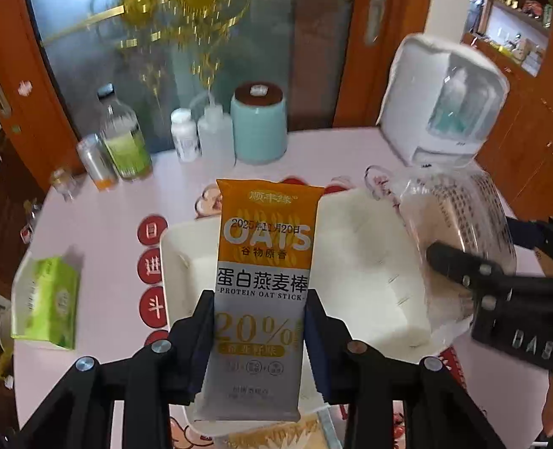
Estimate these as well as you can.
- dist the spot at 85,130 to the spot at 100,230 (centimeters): 23.0
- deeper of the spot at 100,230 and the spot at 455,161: spot at 455,161
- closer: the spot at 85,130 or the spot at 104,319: spot at 104,319
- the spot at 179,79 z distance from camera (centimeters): 42.5
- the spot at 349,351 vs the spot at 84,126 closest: spot at 349,351
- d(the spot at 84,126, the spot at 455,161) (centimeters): 84.8
